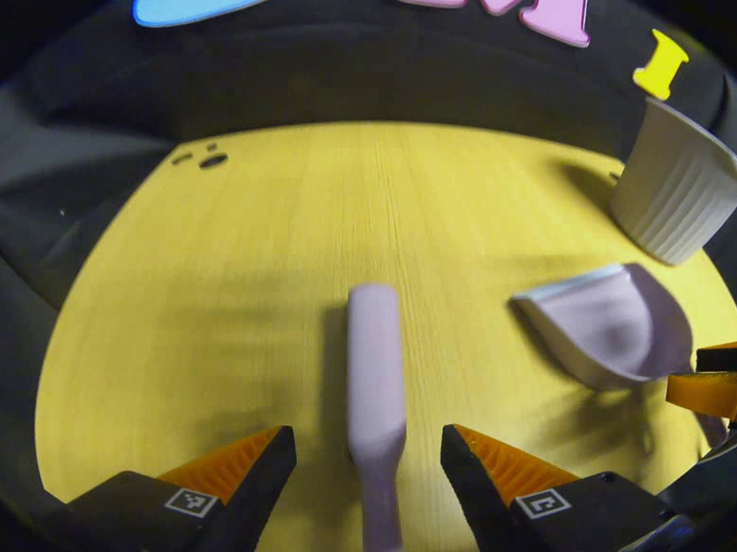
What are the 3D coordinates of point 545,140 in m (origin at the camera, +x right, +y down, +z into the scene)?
(0.367, -0.329, 0.498)

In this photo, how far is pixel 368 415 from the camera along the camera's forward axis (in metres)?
0.13

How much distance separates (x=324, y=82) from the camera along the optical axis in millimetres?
393

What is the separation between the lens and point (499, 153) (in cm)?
43.2

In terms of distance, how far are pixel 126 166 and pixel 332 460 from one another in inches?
25.73

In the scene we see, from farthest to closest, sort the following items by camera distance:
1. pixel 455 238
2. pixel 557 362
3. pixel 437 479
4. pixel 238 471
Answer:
1. pixel 455 238
2. pixel 557 362
3. pixel 437 479
4. pixel 238 471

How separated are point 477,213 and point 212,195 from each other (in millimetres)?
325

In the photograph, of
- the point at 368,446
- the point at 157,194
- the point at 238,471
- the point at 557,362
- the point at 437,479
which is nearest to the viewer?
the point at 238,471

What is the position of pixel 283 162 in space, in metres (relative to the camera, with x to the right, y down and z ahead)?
(-0.119, -0.185, 0.393)

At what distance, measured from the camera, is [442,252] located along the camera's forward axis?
27.8cm

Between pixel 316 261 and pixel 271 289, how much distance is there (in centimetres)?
5.0

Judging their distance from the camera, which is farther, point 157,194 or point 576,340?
point 157,194

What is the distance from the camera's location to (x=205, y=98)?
14.89 inches

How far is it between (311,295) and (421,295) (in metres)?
0.09

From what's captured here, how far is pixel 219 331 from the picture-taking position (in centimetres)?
21.9

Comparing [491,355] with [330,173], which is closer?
[491,355]

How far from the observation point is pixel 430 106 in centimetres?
45.0

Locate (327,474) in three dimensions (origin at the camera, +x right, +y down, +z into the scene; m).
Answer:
(-0.026, 0.141, 0.152)

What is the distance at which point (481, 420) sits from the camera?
0.18 m

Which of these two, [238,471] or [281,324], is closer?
[238,471]

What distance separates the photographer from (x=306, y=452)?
16.1 centimetres

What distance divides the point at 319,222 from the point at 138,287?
0.21m

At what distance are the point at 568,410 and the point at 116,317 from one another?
415 mm
